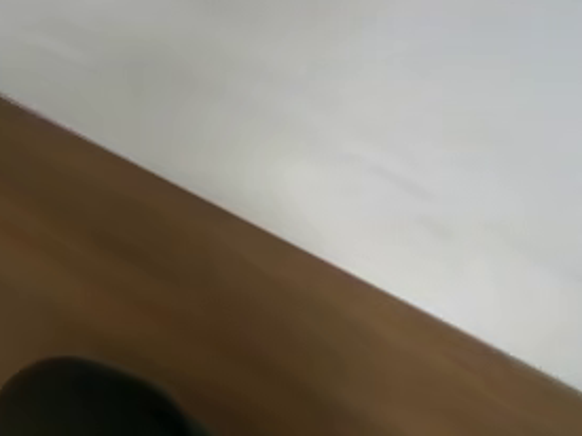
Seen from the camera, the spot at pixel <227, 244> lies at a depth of 56.8 centimetres.
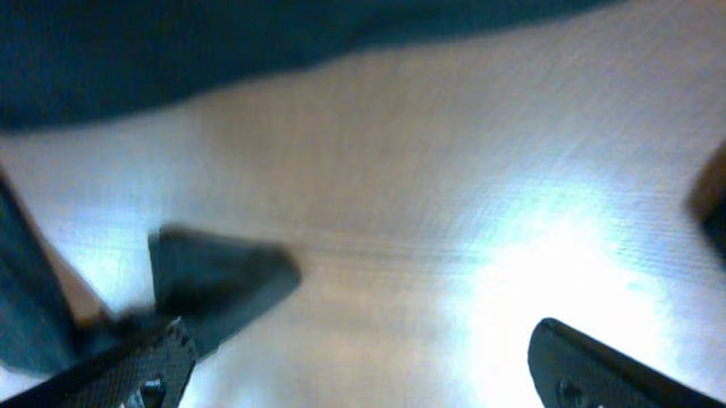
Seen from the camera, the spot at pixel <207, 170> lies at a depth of 25.4 centimetres.
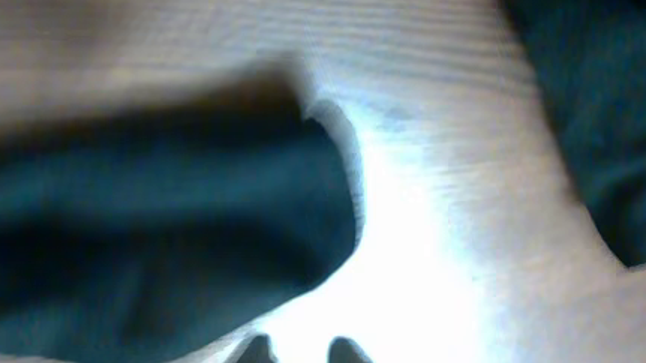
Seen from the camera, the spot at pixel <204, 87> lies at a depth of 13.4 centimetres.
